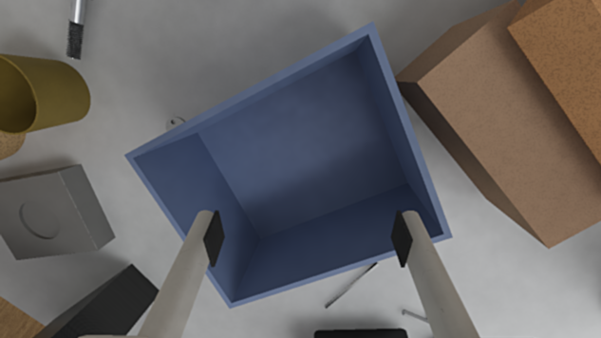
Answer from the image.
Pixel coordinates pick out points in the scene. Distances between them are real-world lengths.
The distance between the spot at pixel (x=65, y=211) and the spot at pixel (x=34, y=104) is 10 cm.
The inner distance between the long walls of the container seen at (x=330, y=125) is 12 cm.
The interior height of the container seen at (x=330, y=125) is 8 cm.
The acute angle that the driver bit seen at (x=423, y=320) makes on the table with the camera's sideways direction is 23 deg.
